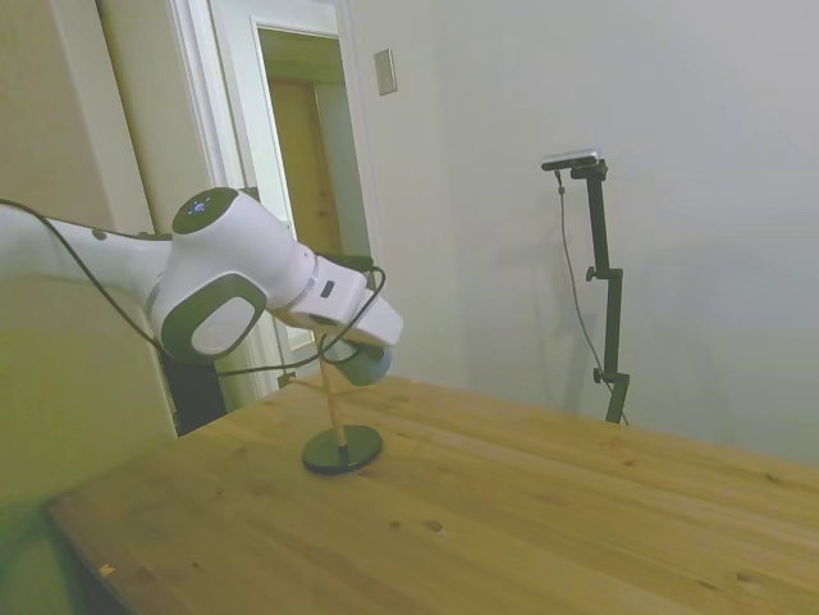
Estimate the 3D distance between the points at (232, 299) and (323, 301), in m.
0.101
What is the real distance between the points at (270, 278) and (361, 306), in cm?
10.6
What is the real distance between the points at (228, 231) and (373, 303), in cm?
17.7
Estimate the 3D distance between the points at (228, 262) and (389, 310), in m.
0.190
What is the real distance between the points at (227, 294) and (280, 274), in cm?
6.4
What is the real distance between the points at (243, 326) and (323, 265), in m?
0.117
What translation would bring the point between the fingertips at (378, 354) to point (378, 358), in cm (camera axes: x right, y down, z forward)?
0.1, 0.4, -1.3
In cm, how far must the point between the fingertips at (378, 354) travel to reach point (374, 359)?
1.4
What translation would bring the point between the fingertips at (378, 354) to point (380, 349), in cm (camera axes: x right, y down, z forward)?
0.5, -0.9, -1.2
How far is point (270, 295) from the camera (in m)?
0.540
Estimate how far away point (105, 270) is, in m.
0.530
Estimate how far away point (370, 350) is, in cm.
70.5
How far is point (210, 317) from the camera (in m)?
0.488
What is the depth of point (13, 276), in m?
0.451
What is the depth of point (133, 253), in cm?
54.6
